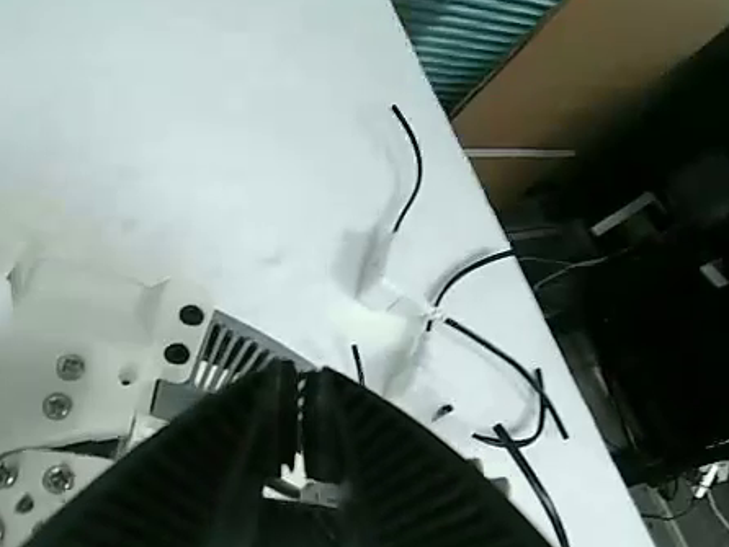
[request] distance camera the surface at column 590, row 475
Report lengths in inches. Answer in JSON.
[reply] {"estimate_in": 22.6}
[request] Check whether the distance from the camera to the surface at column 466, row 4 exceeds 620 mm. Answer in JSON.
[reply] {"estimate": true}
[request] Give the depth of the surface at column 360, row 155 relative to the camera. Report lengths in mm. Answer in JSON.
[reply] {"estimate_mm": 607}
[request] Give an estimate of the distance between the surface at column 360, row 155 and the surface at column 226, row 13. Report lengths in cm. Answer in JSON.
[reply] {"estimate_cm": 15.7}
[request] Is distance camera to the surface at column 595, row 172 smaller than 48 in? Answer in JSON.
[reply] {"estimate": false}
